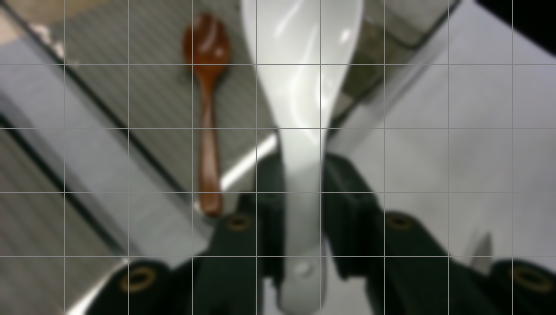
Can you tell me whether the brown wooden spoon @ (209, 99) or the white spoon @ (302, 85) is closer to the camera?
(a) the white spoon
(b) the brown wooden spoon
a

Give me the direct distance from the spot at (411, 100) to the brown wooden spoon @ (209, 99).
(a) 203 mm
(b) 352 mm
a

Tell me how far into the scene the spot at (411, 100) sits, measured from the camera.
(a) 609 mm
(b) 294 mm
b

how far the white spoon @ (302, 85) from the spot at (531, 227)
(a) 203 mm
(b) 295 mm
b

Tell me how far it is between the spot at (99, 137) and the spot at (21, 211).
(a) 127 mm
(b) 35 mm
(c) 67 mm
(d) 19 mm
c

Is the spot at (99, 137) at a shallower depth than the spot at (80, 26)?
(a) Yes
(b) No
a

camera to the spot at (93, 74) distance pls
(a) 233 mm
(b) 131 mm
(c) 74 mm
a

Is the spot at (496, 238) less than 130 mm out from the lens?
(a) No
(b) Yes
a

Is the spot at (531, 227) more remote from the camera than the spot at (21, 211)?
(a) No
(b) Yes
b

